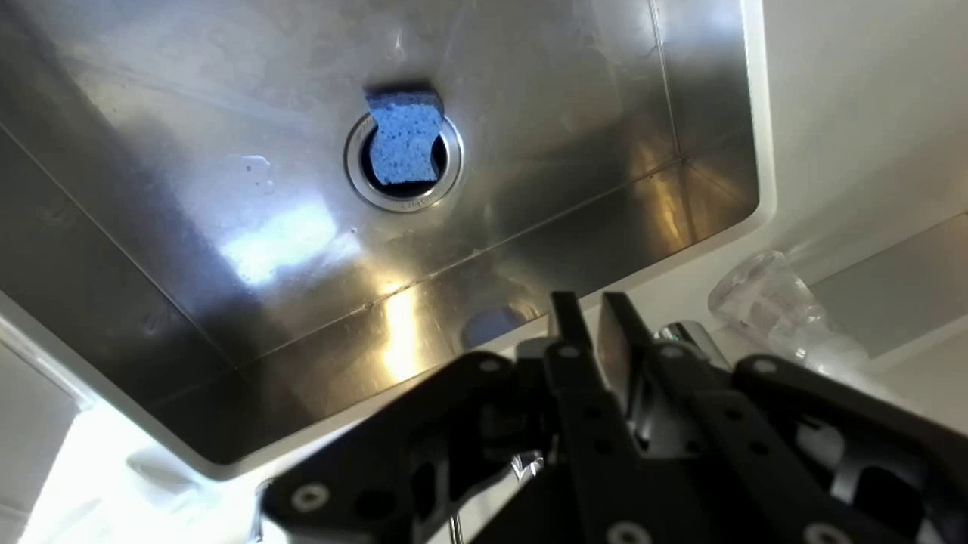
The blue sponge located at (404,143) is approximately 6 centimeters in width.
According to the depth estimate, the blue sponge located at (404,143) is 55 centimeters from the camera.
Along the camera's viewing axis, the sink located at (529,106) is 56 centimeters out.
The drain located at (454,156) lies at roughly 57 centimeters from the camera.
